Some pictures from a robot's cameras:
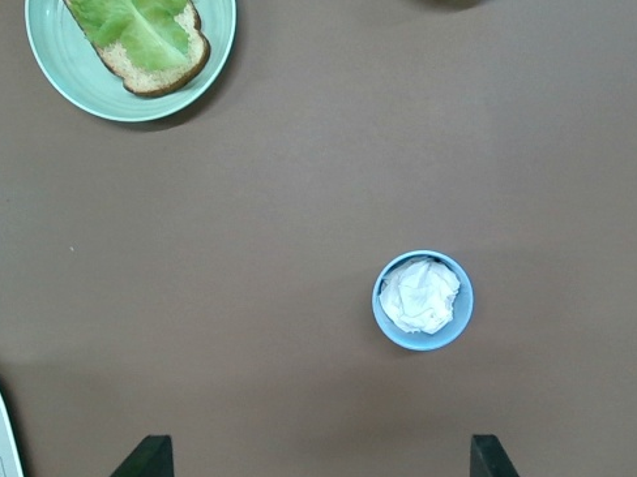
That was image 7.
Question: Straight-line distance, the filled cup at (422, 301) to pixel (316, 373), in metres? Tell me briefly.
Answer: 0.15 m or so.

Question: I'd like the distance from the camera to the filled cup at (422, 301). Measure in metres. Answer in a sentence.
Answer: It's 0.42 m away.

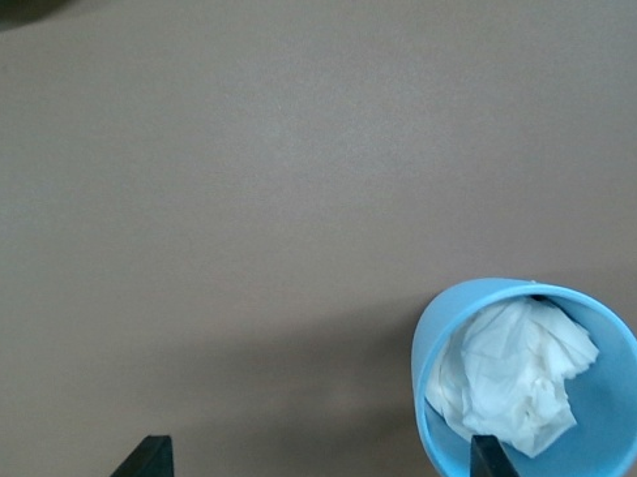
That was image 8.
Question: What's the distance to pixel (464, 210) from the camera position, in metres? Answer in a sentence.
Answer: That's 0.26 m.

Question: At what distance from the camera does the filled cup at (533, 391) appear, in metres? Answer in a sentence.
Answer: The depth is 0.19 m.

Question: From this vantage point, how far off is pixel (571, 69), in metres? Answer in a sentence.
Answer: It's 0.25 m away.

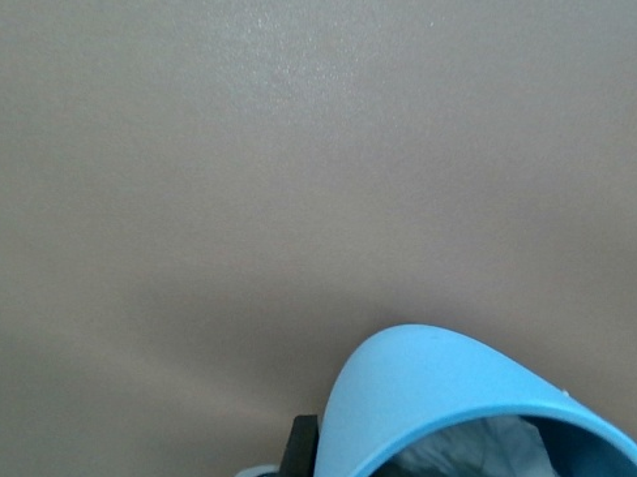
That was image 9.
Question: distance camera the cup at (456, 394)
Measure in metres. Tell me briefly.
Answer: Looks like 0.11 m.

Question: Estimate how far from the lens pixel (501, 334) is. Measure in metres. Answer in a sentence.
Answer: It's 0.20 m away.

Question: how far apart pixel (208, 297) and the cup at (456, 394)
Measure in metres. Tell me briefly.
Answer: About 0.12 m, straight-line.

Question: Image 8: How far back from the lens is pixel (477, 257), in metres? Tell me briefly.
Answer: Estimated at 0.26 m.

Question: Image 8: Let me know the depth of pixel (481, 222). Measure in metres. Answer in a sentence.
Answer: I'd say 0.26 m.

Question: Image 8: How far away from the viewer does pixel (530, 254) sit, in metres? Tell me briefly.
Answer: Looks like 0.26 m.

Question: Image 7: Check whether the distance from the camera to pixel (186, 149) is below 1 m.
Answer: yes

